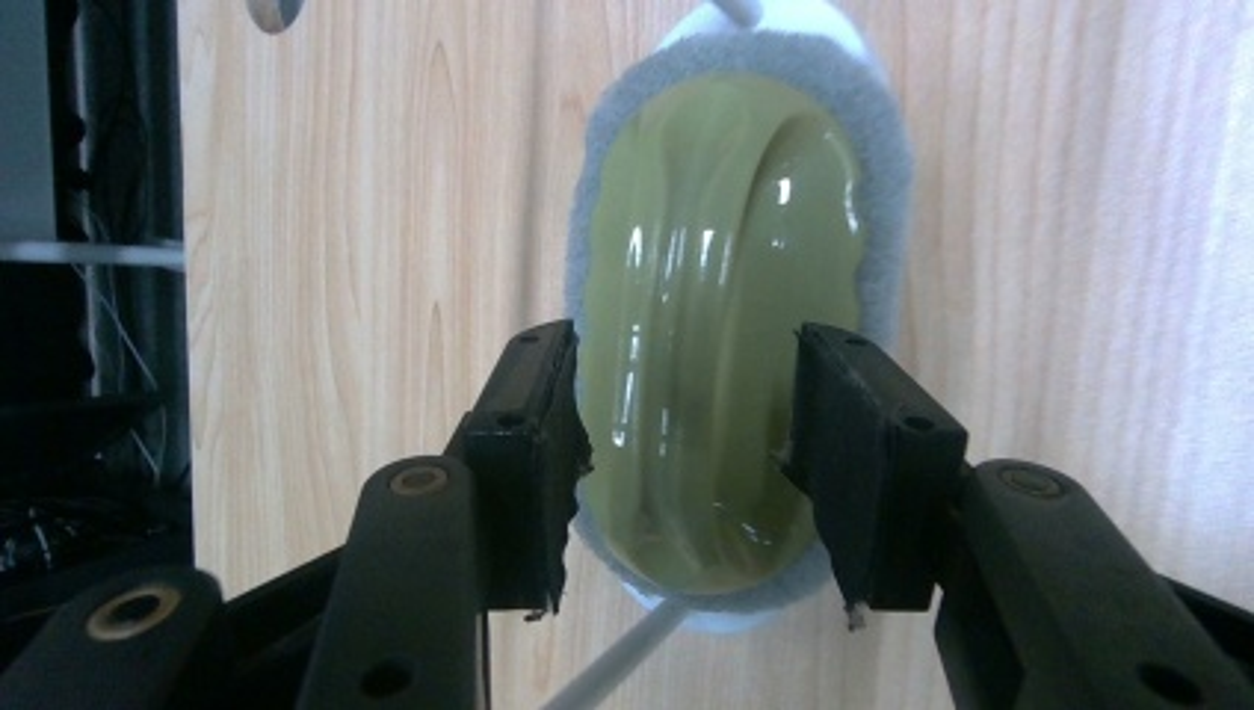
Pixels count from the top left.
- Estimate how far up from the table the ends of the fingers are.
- 0.08 metres
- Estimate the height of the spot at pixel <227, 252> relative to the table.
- 0.00 metres
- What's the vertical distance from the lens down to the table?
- 0.18 metres
